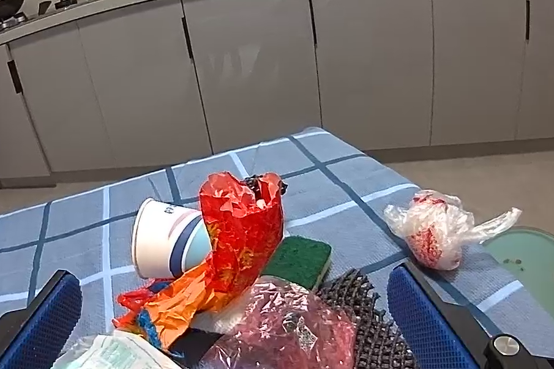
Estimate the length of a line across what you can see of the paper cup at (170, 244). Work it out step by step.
Actual span ≈ 6.3 cm
Edges: (162, 279), (179, 206)
Span in pixels = √((179 - 162)² + (279 - 206)²) = 75 px
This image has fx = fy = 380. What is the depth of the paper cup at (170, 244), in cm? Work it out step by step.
Distance = focal length · actual span / span in pixels = 380 · 6.3 / 75 = 31.9 cm
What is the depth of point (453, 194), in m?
1.161
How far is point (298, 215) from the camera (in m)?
0.455
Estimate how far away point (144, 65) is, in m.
1.341
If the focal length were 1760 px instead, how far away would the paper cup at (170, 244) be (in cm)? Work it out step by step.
Distance = focal length · actual span / span in pixels = 1760 · 6.3 / 75 = 147.8 cm
